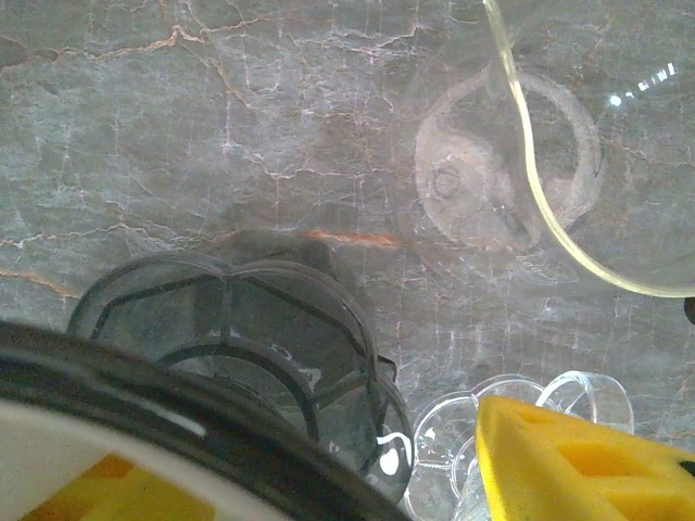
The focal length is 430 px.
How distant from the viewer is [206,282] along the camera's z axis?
0.11 meters

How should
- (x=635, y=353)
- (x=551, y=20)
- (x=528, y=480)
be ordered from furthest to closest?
(x=635, y=353), (x=551, y=20), (x=528, y=480)

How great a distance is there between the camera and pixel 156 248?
199 mm

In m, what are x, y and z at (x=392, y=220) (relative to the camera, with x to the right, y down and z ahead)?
(0.019, -0.017, 0.199)

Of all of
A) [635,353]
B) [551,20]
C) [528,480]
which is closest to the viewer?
[528,480]

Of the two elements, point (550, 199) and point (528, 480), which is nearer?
point (528, 480)

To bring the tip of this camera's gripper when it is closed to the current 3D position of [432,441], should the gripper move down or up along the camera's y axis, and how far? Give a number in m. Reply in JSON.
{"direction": "down", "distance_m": 0.058}

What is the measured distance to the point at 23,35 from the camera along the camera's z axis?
0.19 meters

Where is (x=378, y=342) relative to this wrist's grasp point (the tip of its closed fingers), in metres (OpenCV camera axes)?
(0.012, 0.006, 0.113)

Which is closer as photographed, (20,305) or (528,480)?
(528,480)

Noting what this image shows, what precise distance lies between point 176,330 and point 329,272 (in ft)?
0.34

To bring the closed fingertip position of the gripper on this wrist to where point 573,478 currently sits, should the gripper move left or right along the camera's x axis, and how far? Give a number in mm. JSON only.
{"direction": "right", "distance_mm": 31}

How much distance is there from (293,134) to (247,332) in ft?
0.38

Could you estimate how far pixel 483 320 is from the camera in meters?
0.21

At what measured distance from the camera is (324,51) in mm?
189

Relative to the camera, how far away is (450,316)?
8.10 inches

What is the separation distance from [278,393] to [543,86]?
178 mm

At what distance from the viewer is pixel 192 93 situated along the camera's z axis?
0.19 meters

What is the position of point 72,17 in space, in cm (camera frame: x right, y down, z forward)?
(-12.3, -10.5, 18.5)

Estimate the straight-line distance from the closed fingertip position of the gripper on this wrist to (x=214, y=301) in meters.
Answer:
0.04

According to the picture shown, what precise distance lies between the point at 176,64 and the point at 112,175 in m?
0.06

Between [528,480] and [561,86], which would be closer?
[528,480]

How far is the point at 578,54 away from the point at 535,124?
0.118ft

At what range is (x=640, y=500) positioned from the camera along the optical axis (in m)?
0.06

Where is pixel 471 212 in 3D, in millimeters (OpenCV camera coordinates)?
(56, -21, 200)

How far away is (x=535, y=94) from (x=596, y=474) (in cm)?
17.1

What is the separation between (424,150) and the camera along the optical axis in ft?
0.64
